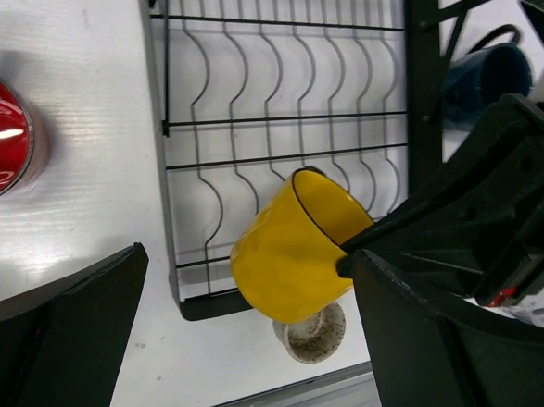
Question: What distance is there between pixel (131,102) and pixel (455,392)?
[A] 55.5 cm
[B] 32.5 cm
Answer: [B] 32.5 cm

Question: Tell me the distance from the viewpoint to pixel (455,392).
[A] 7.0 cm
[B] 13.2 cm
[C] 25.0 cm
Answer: [A] 7.0 cm

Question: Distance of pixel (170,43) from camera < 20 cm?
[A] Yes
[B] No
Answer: [B] No

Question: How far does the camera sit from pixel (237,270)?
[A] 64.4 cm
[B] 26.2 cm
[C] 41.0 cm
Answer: [B] 26.2 cm

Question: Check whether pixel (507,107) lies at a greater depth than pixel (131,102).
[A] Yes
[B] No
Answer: [B] No

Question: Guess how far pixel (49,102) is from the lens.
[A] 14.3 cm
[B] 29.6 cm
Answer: [B] 29.6 cm

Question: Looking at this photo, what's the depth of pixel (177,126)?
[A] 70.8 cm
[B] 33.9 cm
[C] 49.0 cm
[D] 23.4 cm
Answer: [B] 33.9 cm

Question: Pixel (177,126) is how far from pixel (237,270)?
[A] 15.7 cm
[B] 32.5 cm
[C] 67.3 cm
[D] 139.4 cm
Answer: [A] 15.7 cm

